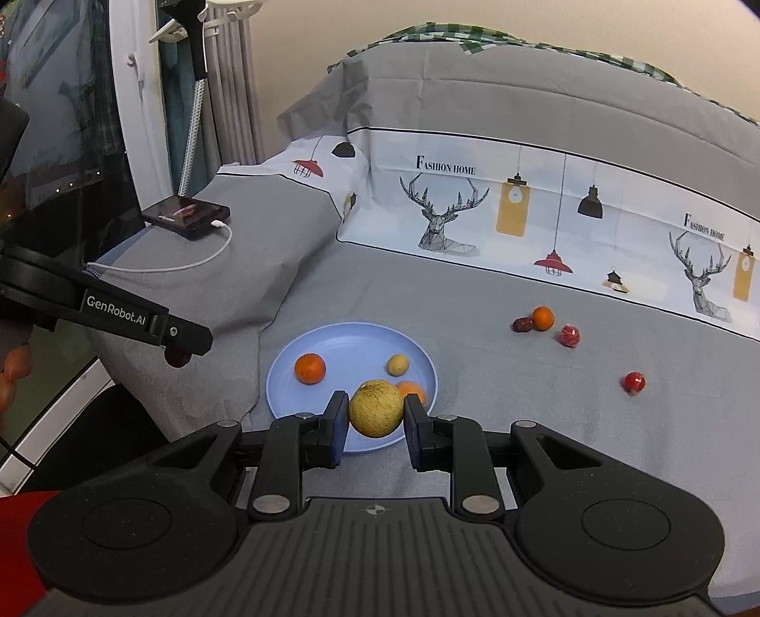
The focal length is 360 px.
### In pixel coordinates, is x of the orange at (309, 369) minus x of the phone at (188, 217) negative or positive?
positive

### If you numbered the phone and the orange at (309, 369) from left to right, which would get number 1: the phone or the orange at (309, 369)?
the phone

